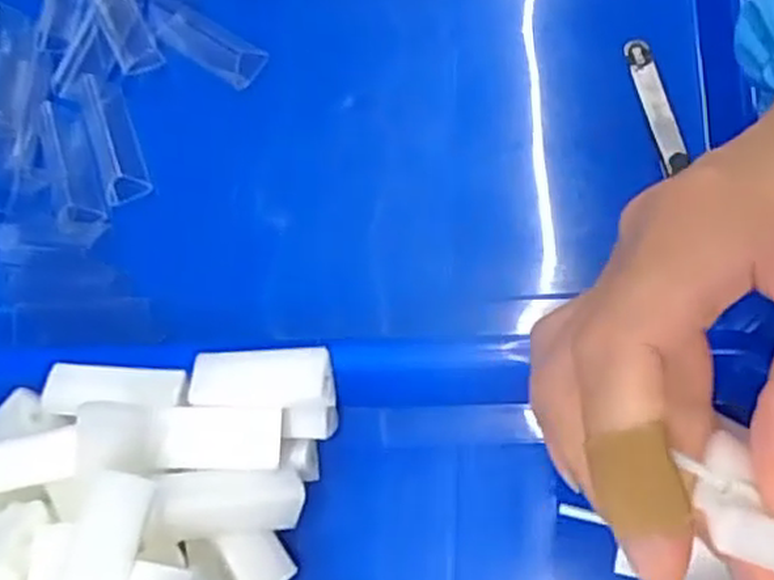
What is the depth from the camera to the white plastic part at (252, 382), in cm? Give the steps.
Edges: (189, 384), (332, 376)
True span parallel to the image plane ~ 4.8 cm
Apparent span = sqrt((332 - 189)**2 + (384 - 376)**2) = 143 px
Focal length ~ 830 px
Depth = focal length * true span / apparent span = 830 * 4.8 / 143 = 27.9 cm
